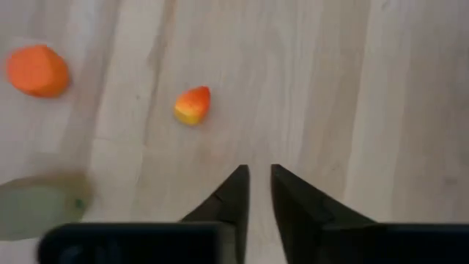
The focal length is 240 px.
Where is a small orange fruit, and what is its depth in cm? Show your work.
Pixel: (37, 67)
Endpoints: (38, 45), (38, 96)
Size in the image = 96 - 45 = 51 px
Physical size ~ 4.1 cm
Distance = focal length * physical size / size in the image = 240 * 4.1 / 51 = 19.3 cm
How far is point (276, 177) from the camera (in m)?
0.09
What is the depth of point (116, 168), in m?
0.21
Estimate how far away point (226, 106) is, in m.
0.22
